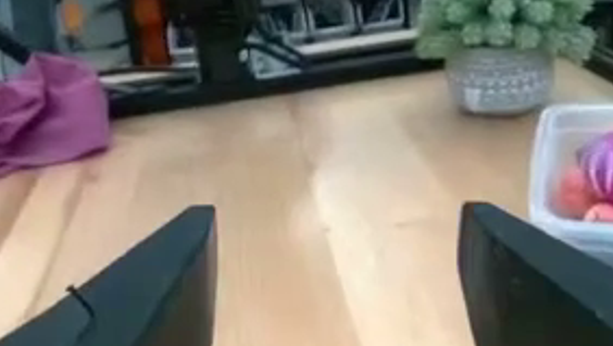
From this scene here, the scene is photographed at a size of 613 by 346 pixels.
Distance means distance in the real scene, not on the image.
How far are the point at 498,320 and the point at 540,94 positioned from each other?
1.820 feet

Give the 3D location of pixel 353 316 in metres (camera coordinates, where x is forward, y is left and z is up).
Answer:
(0.395, -0.025, -0.078)

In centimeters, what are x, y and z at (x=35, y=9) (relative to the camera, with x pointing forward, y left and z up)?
(209.9, 84.0, 50.4)

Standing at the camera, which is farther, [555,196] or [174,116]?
[174,116]

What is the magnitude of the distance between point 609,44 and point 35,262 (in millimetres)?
626

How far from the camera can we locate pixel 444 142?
1.942ft

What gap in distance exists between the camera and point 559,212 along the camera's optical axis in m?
0.438

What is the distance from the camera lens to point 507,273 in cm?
8.9

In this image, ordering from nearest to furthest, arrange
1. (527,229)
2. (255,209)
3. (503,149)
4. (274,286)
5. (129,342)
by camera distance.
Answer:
(129,342) → (527,229) → (274,286) → (255,209) → (503,149)

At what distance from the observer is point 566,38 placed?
22.68 inches

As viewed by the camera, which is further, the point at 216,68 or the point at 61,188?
the point at 216,68

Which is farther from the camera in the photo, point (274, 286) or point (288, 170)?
point (288, 170)

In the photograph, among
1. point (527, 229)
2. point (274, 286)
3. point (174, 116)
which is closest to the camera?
point (527, 229)

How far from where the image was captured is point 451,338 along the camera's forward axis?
1.215 ft

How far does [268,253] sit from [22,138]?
315 millimetres

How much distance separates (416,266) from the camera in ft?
1.419

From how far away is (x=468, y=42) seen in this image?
1.887 ft

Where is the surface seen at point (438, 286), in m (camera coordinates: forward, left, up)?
(0.412, -0.074, -0.064)

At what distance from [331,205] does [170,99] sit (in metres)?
0.299

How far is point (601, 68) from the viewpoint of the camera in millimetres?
686

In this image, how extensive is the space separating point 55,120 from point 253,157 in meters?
0.202

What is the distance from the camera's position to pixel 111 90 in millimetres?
763

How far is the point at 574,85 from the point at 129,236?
43.2 cm
